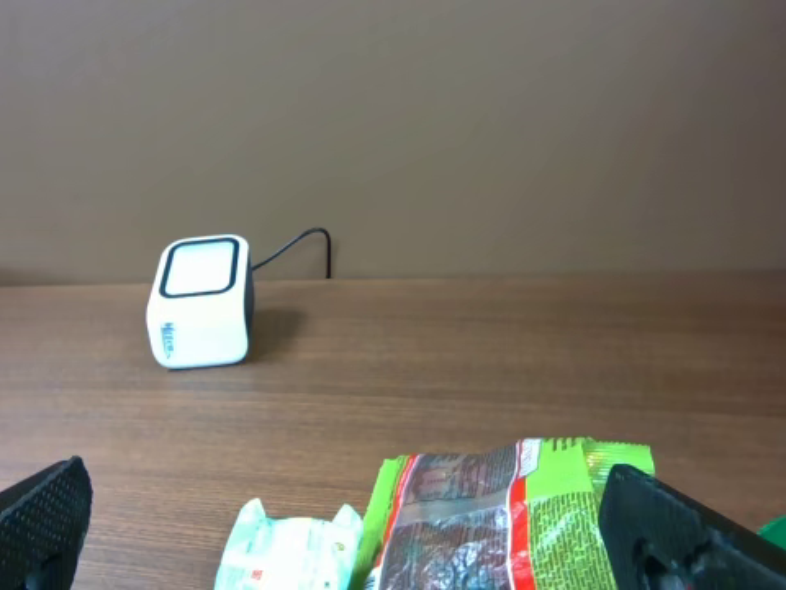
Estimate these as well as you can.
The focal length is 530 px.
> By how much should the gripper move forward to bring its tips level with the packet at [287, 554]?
11.4 centimeters
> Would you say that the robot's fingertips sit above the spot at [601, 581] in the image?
Yes
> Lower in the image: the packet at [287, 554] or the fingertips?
The packet at [287, 554]
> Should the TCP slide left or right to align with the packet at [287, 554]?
Left
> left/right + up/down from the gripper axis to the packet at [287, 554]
Left 3.0 centimeters and down 15.7 centimeters
